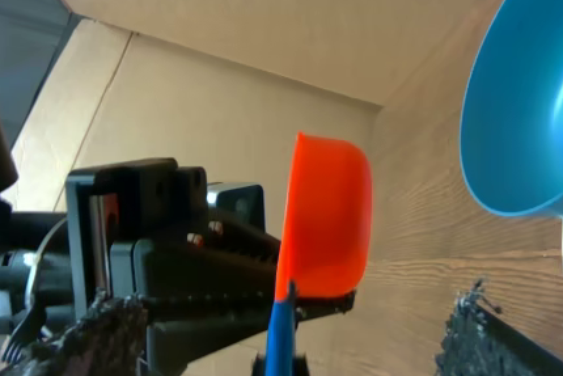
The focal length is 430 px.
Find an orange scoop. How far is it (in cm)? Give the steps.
Location: (324, 249)
Endpoints: (317, 297), (339, 141)
Size in pixels = sqrt((339 - 317)**2 + (297 - 141)**2) = 158 px
True size ~ 4.9 cm
Depth = focal length * true size / size in pixels = 430 * 4.9 / 158 = 13.3 cm
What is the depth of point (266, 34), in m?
0.815
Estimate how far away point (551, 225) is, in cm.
34.9
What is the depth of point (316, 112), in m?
1.014
